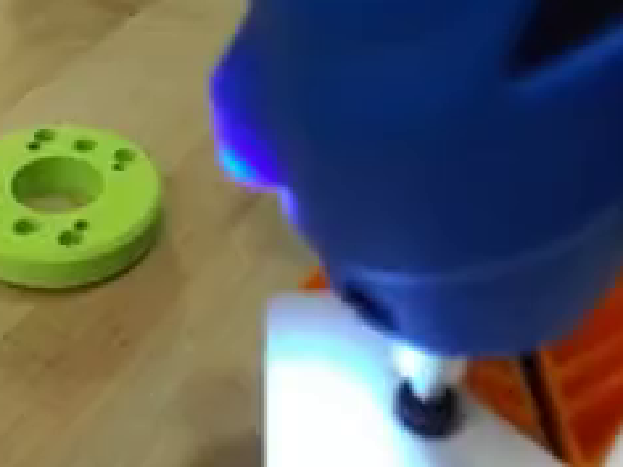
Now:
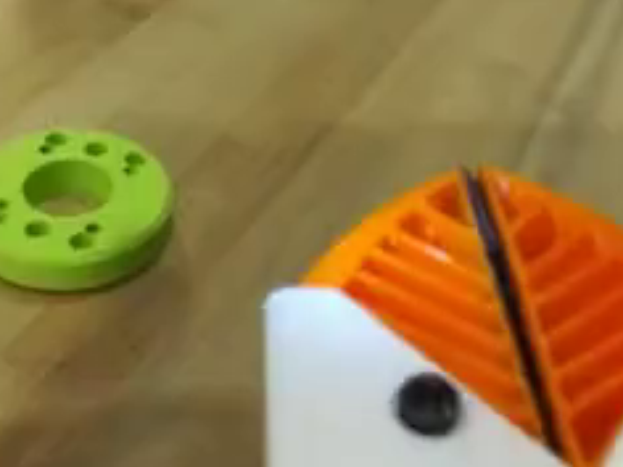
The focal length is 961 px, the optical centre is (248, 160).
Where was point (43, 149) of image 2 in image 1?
[32, 145]
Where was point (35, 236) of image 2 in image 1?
[24, 233]
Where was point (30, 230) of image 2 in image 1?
[19, 228]
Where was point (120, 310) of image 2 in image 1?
[109, 306]
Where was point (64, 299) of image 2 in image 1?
[53, 296]
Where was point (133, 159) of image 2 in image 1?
[122, 156]
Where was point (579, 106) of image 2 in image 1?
hidden
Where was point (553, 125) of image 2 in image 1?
hidden
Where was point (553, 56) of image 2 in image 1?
hidden
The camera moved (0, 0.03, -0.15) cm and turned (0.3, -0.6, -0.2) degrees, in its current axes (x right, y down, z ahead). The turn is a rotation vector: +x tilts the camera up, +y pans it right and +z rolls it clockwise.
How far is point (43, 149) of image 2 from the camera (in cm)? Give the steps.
In image 1: (32, 145)
Lens distortion: small
Corrected for the turn = (32, 145) rotated by (-0.3, 0.6, 0.2) degrees = (43, 149)
Shift in x = 43 - 43 = 0 px, too small to triangulate
Estimated depth: about 43.2 cm
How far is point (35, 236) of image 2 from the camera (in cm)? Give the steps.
In image 1: (24, 233)
Lens distortion: small
Corrected for the turn = (24, 233) rotated by (-0.3, 0.6, 0.2) degrees = (34, 237)
Shift in x = 34 - 35 = -1 px, too small to triangulate
Estimated depth: about 39.4 cm
